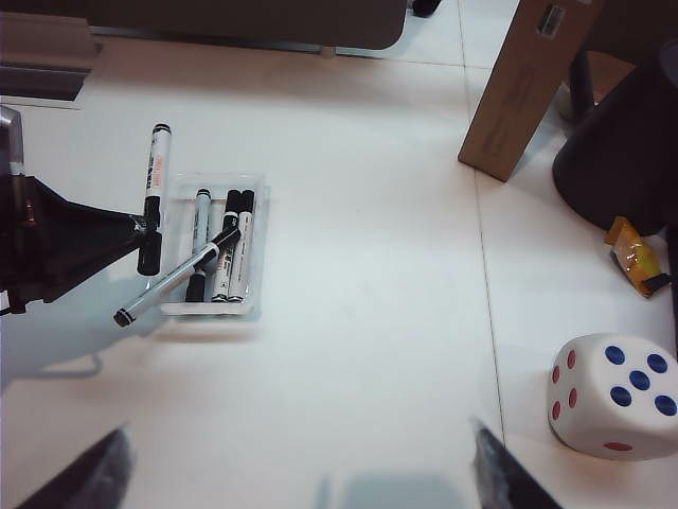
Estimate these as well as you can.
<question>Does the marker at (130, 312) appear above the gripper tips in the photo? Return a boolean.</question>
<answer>True</answer>
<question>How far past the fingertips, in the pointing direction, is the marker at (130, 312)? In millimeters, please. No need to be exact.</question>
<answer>263 mm</answer>
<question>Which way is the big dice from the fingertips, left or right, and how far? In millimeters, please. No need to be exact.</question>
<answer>208 mm right</answer>
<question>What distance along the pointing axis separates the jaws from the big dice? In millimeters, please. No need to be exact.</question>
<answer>204 mm</answer>
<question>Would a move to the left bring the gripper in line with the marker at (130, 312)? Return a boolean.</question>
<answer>True</answer>
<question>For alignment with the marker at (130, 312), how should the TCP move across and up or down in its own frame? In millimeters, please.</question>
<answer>181 mm left, 180 mm down</answer>
